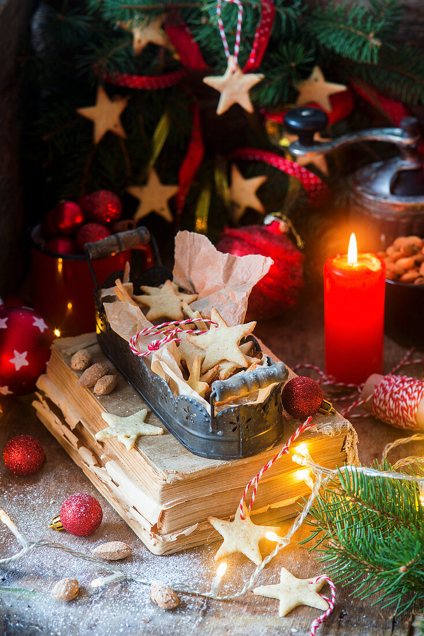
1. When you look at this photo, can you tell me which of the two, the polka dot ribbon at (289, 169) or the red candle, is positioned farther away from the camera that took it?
It would be the polka dot ribbon.
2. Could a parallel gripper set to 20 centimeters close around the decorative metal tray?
Yep.
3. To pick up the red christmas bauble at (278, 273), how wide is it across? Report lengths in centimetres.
The red christmas bauble at (278, 273): about 8.9 centimeters.
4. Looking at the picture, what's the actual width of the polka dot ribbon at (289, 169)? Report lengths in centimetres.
1.4 centimeters, roughly.
